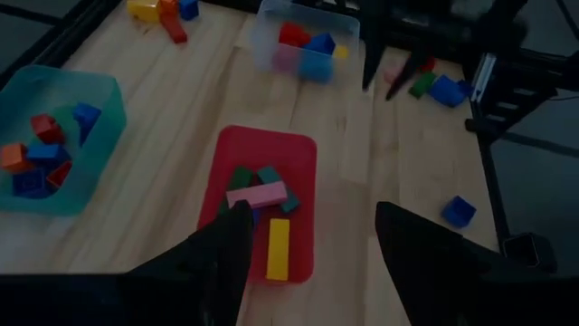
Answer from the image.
> Which horizontal direction in the image must a gripper holding the orange block at (16, 164) go to deliver it to the small blue block at (459, 211), right or left?
right
> Which object has less sideways clearance from the picture's right border, the orange block at (16, 164) or the small blue block at (459, 211)?
the small blue block
